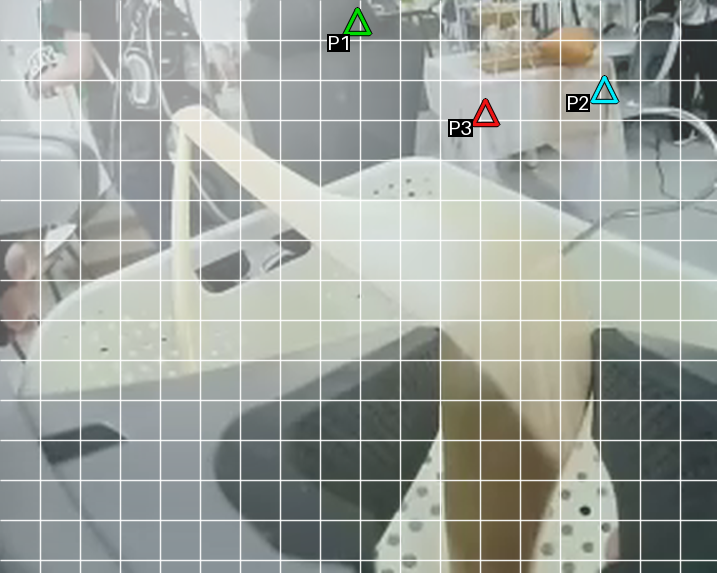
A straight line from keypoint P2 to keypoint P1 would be 37.6 in long.
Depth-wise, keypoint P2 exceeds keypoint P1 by 12.1 in.
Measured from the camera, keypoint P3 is 43.8 in away.
